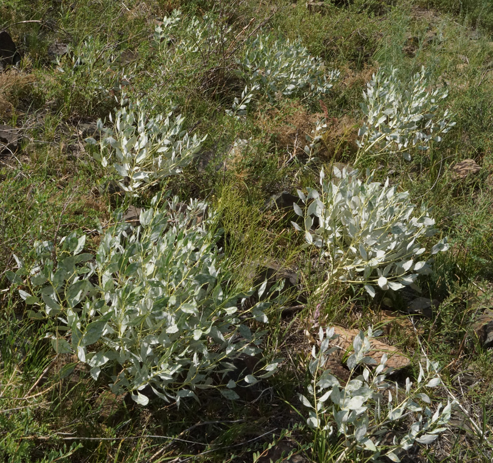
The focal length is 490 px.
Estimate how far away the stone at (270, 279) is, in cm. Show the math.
Edges: (250, 297), (299, 279)
Actual size ≈ 31.8 cm
Size in the image = √((299 − 250)² + (297 − 279)²) = 52 px
Depth = focal length × actual size / size in the image = 490 × 31.8 / 52 = 299.7 cm
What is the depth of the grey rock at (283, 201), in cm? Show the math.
Edges: (264, 209), (298, 196)
Actual size ≈ 26.6 cm
Size in the image = √((298 − 264)² + (209 − 196)²) = 36 px
Depth = focal length × actual size / size in the image = 490 × 26.6 / 36 = 362.1 cm
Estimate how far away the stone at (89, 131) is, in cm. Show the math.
Edges: (78, 131), (98, 131)
Actual size ≈ 16.0 cm
Size in the image = 98 − 78 = 20 px
Depth = focal length × actual size / size in the image = 490 × 16.0 / 20 = 392.0 cm
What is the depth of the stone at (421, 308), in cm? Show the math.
Edges: (409, 302), (436, 308)
Actual size ≈ 17.9 cm
Size in the image = √((436 − 409)² + (308 − 302)²) = 28 px
Depth = focal length × actual size / size in the image = 490 × 17.9 / 28 = 313.2 cm
